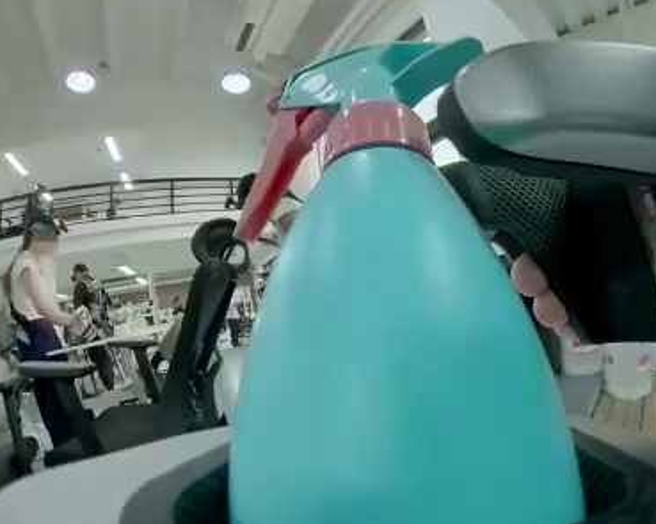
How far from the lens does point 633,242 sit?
0.213 feet

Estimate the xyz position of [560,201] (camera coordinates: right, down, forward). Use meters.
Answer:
(0.101, -0.031, 0.089)

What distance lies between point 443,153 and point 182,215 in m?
4.927

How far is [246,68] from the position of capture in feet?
15.451

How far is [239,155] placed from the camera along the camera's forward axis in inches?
241.48

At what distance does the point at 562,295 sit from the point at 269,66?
604.8 cm

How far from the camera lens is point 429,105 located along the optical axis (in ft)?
11.099

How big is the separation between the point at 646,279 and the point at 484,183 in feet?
0.275

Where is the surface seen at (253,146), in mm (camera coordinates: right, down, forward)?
(-1810, -2674, 6295)

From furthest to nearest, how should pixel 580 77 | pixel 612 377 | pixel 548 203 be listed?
1. pixel 612 377
2. pixel 548 203
3. pixel 580 77

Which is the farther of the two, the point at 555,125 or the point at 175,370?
the point at 175,370

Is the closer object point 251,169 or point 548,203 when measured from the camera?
point 548,203

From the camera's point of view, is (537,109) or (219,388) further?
(219,388)

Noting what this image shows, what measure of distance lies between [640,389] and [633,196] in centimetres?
183.7

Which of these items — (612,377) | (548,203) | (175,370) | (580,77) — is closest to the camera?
(580,77)

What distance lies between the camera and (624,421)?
67.1 centimetres

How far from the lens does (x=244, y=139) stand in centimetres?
613.3

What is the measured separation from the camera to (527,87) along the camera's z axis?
42 mm

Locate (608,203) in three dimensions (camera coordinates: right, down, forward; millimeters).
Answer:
(117, -30, 74)

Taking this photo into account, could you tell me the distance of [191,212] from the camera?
5.512 metres

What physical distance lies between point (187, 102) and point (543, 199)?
674.0cm

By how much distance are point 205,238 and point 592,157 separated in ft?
3.093

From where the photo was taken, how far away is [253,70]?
4709 millimetres
